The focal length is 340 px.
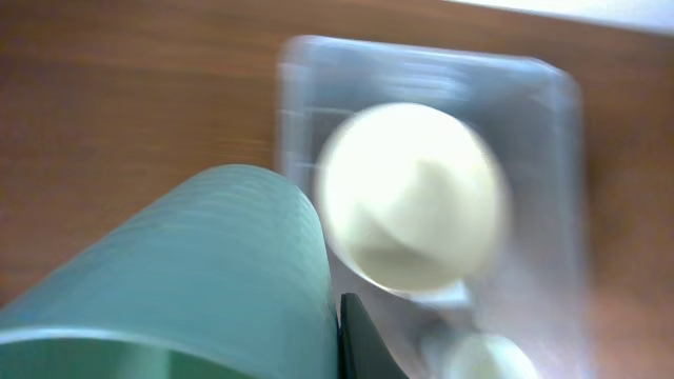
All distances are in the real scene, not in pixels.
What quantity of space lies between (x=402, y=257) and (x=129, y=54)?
0.411 meters

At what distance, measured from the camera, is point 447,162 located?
15.37 inches

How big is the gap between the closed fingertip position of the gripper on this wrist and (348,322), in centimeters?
2.2

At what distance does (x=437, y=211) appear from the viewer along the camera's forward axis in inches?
16.02

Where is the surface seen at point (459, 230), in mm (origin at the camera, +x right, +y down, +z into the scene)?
(136, 44, 380)

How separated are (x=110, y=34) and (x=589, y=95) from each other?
66.5 cm

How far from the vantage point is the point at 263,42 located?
17.38 inches

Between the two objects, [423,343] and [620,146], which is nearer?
[423,343]

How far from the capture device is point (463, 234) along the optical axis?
1.235 feet

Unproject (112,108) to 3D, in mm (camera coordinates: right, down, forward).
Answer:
(-266, -96, 400)

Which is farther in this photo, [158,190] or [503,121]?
[503,121]

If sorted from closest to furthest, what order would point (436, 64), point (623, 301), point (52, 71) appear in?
point (436, 64) → point (52, 71) → point (623, 301)

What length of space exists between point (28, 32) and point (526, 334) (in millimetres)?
713

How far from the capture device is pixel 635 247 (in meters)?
0.483

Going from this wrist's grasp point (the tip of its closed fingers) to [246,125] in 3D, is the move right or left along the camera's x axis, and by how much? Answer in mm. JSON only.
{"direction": "left", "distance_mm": 111}

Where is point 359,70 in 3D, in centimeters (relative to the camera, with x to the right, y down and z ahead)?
(2.2, -12.1, 34.2)

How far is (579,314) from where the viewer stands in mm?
455

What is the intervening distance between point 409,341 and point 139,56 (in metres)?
0.479

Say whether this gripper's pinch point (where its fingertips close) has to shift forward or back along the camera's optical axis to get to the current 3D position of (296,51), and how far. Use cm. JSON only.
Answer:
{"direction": "forward", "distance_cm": 20.6}

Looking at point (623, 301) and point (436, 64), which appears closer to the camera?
point (436, 64)

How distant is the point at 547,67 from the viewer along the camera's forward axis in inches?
13.28

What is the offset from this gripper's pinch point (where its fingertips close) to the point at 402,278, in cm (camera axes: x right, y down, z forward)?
(7.0, 5.9, 26.7)

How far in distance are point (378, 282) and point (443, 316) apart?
13.7 centimetres

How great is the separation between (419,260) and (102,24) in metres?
0.475

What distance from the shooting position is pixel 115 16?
16.40 inches

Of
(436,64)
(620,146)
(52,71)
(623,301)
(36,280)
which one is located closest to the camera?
(436,64)

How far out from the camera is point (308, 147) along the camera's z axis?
42.9 centimetres
